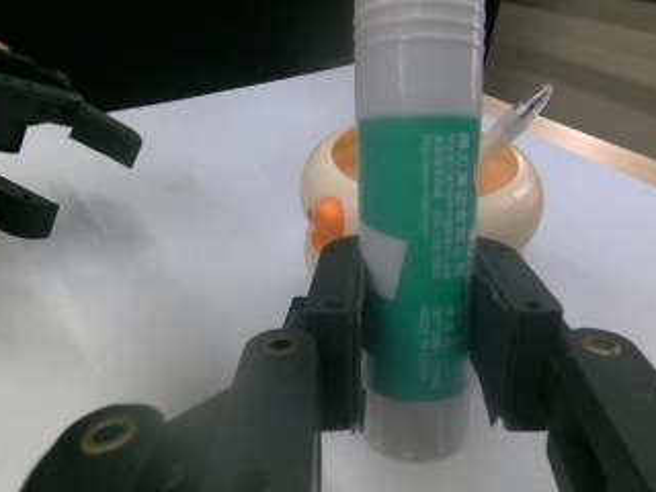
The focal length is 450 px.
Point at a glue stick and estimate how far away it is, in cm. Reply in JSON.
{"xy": [417, 35], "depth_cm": 8.0}
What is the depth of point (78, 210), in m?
0.311
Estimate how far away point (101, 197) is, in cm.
32.4
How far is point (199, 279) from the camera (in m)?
0.260
